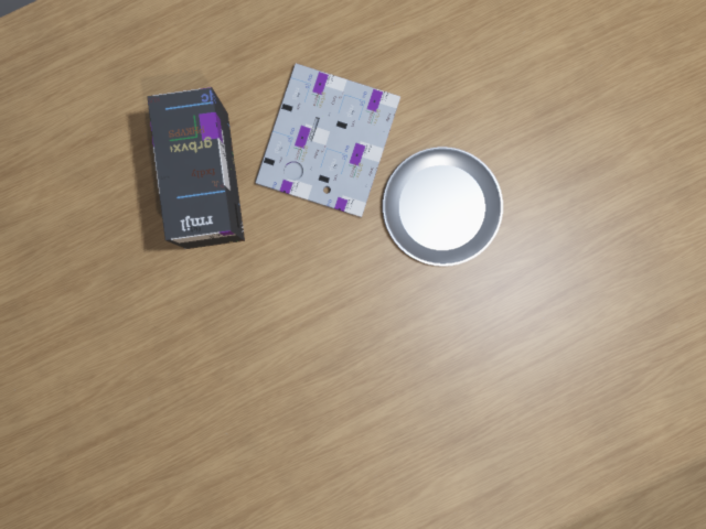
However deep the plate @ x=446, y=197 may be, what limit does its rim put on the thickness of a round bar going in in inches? 5
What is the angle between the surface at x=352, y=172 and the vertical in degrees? 90
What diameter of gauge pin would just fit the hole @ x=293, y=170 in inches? 1
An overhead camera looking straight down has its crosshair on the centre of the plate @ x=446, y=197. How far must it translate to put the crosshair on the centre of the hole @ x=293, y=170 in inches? 7
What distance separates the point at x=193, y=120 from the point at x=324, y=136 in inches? 6
